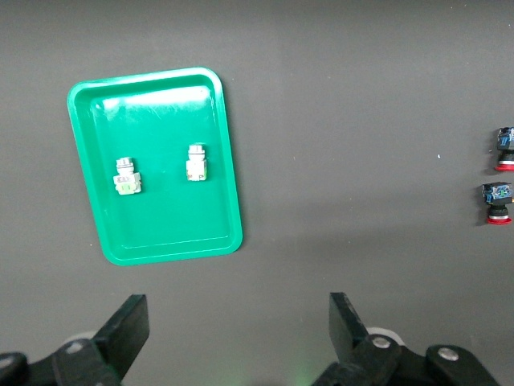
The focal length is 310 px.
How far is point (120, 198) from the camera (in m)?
0.585
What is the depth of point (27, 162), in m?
0.569
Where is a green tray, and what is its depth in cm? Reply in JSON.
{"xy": [147, 117], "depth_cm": 55.3}
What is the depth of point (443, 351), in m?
0.098
